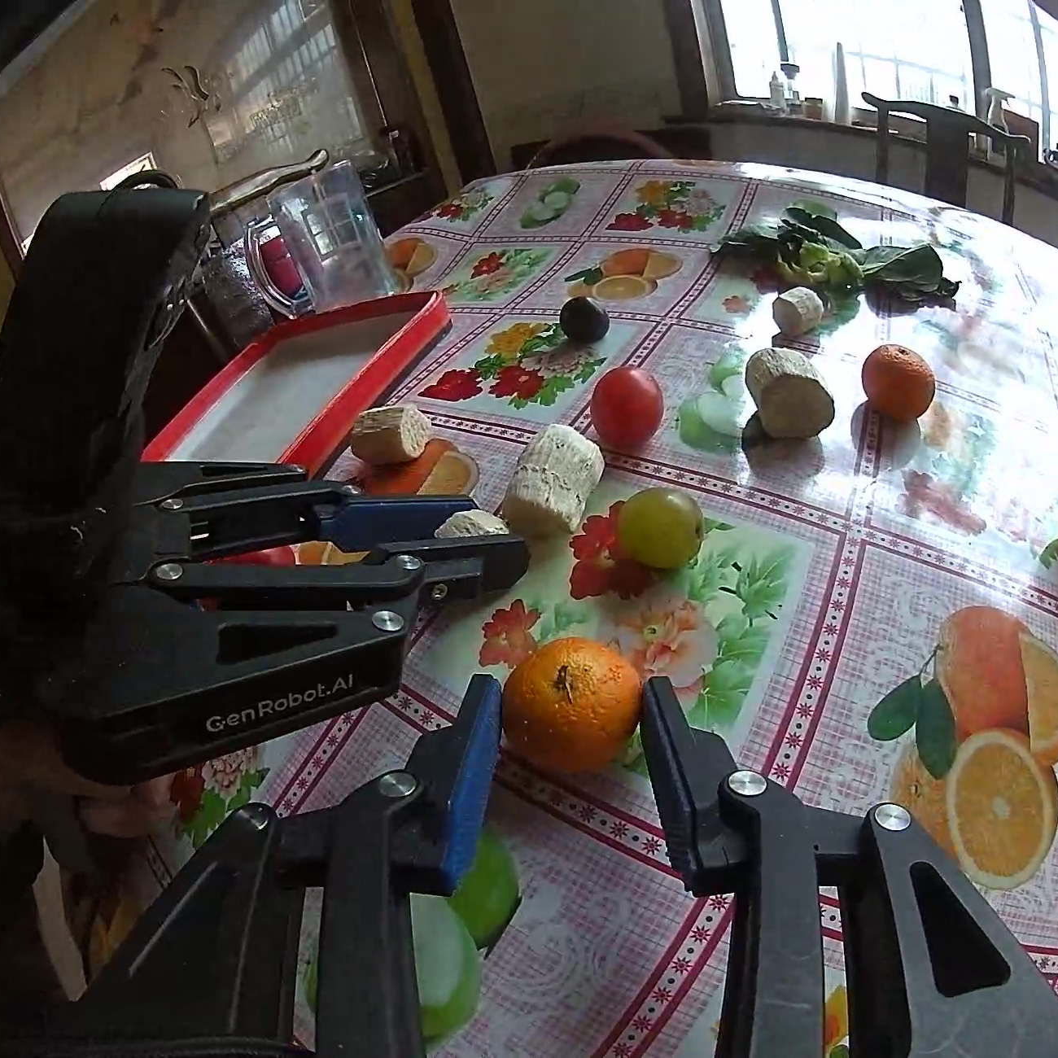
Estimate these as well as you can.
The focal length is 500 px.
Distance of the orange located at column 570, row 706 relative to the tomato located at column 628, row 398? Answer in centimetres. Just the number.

12

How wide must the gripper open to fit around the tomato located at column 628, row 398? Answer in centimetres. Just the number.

3

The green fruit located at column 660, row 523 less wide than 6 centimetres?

Yep.

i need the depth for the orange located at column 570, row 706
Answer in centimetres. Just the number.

11

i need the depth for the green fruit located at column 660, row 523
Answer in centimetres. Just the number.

15

